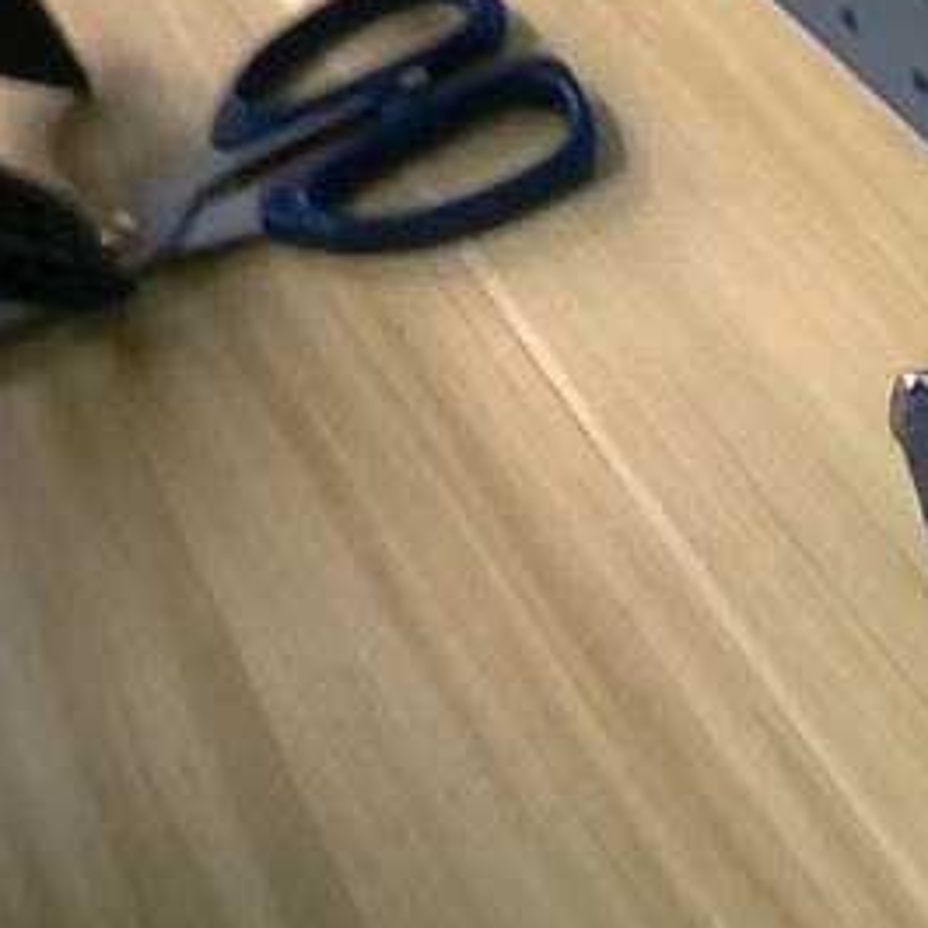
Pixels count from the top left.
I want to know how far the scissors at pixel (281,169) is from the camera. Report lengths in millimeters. ~327 millimeters.
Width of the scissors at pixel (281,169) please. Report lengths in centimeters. ~10.6 centimeters.
